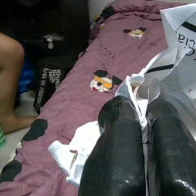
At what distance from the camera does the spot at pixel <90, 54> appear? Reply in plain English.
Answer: Close to 1005 millimeters.
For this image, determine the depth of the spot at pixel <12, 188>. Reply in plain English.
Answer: Maybe 498 millimeters.
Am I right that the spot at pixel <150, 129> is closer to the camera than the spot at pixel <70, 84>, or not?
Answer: yes
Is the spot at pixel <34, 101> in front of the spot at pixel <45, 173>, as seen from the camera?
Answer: no
